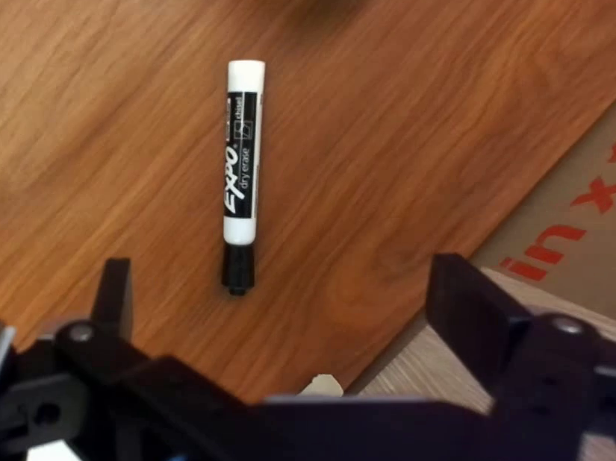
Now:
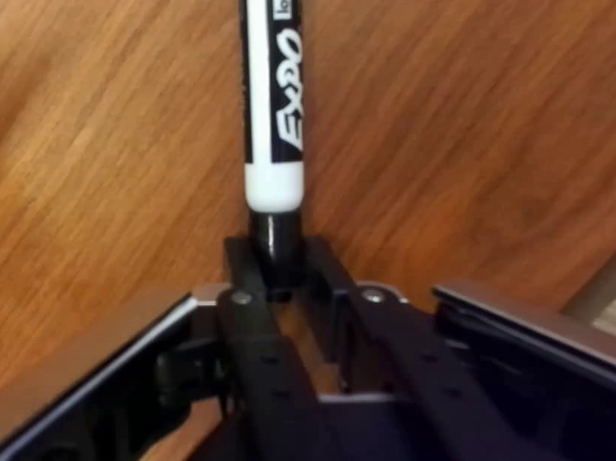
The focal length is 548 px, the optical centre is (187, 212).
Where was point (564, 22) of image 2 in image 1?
[425, 158]
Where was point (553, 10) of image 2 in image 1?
[420, 152]
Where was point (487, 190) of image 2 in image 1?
[383, 244]
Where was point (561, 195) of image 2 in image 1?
[420, 249]
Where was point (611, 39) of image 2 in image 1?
[447, 169]
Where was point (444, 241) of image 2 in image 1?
[359, 271]
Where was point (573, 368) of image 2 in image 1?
on the gripper
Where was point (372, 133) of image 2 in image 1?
[323, 209]
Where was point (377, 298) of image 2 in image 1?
on the gripper
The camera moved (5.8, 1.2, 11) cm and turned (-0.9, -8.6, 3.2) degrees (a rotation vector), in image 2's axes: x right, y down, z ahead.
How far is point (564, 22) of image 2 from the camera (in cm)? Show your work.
Match in image 1: (425, 158)
Lens distortion: small
Corrected for the turn = (425, 158) rotated by (0.9, 8.6, -3.2) degrees = (527, 128)
Parallax in y = 128 - 22 = 106 px
Pixels from centre = 128 - 212 = -84 px
Depth = (focal length × move down - pixels from centre × move ahead) / parallax = (548 × 1.2 - (-84) × 11) / 106 = (657.6 - (-924)) / 106 = 1581.6 / 106 = 14.9 cm
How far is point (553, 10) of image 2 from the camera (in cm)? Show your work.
Match in image 1: (420, 152)
Lens distortion: small
Corrected for the turn = (420, 152) rotated by (0.9, 8.6, -3.2) degrees = (521, 122)
Parallax in y = 122 - 10 = 112 px
Pixels from centre = 122 - 212 = -90 px
Depth = (focal length × move down - pixels from centre × move ahead) / parallax = (548 × 1.2 - (-90) × 11) / 112 = (657.6 - (-990)) / 112 = 1647.6 / 112 = 14.7 cm
